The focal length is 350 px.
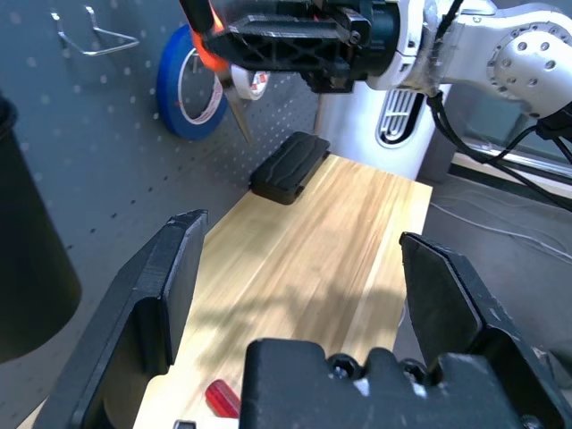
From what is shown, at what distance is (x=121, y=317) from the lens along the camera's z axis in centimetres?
7.3

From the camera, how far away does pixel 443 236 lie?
4.654ft

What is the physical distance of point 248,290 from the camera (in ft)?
1.487

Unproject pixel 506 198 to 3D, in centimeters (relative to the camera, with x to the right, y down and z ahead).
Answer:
(102.3, -8.2, 161.4)

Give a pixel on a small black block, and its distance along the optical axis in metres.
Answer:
(288,166), 0.610 metres

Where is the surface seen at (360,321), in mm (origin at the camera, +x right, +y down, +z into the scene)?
(90, 122, 413)

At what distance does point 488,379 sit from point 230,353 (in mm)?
359

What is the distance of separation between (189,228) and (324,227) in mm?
445

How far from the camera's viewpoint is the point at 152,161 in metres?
0.346

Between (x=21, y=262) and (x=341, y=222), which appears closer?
(x=21, y=262)

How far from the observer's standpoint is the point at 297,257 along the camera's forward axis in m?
0.494

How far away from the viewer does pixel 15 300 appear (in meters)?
0.147

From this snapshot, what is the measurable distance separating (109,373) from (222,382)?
1.075ft

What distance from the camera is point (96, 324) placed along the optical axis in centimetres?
7.1

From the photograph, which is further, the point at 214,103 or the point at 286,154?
the point at 286,154

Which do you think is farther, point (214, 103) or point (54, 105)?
point (214, 103)

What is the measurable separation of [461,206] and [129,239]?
5.101ft

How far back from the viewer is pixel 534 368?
0.068m
